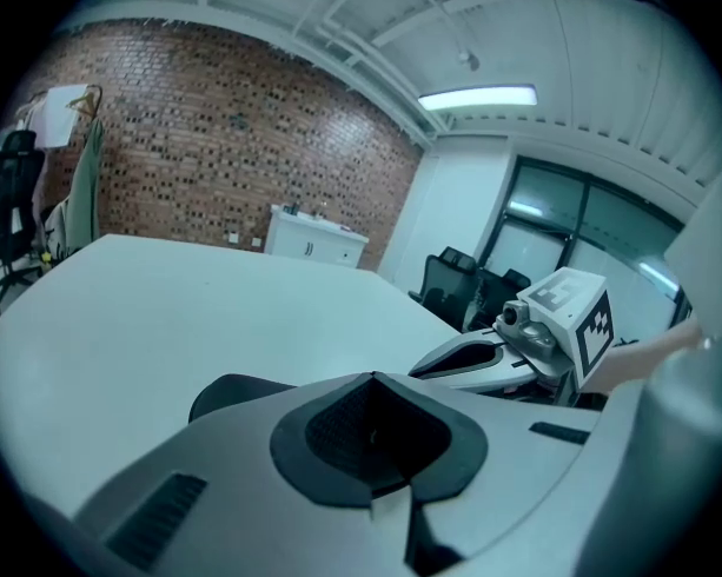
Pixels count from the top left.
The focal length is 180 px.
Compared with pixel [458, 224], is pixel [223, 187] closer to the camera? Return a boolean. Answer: true
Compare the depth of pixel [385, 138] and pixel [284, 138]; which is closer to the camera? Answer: pixel [284, 138]
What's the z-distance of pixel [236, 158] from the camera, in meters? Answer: approximately 1.25 m
